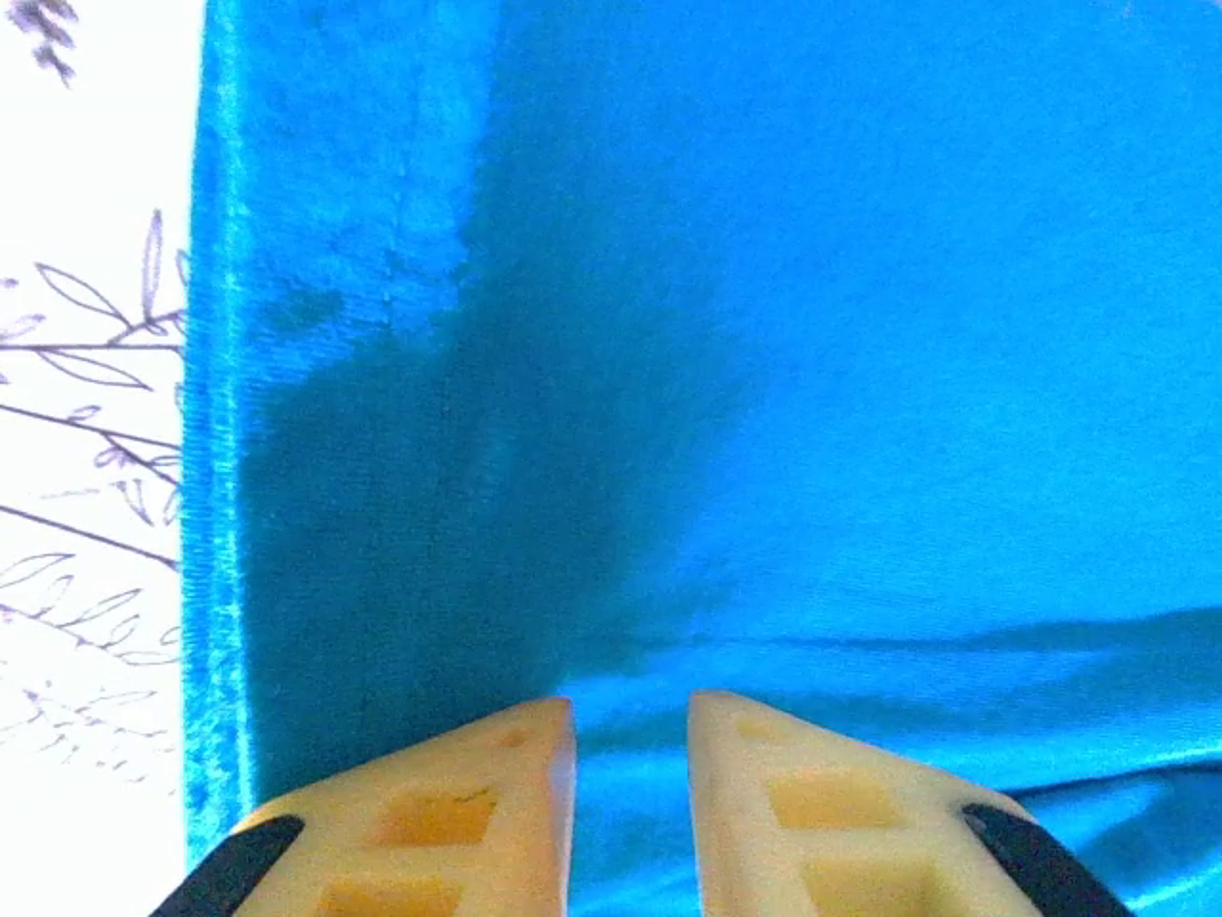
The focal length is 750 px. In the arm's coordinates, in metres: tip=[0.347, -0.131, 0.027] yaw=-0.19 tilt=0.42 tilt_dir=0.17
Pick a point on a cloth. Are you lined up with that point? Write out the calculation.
Cloth: pixel (652, 352)
Where the gripper would land: (616, 709)
Gap right in the picture ≈ 0.004 m
Gap up in the picture ≈ 0.047 m
Picture right, in the arm's axes = (cos(yaw), sin(yaw)) = (cos(-0.19), sin(-0.19)) = (0.982, -0.189)
Picture up, in the arm's axes = (-sin(yaw), cos(yaw)) = (0.189, 0.982)
Move = gap right × picture right + gap up × picture up = 0.004 × (0.982, -0.189) + 0.047 × (0.189, 0.982) = (0.013, 0.045) m
Target = tip + move = (0.347, -0.131) + (0.013, 0.045) = (0.360, -0.086) m
Distance to move = √(0.013² + 0.045²) = 0.047 m
Lined up (within 0.02 m)? 0.047 ≥ 0.02, so no
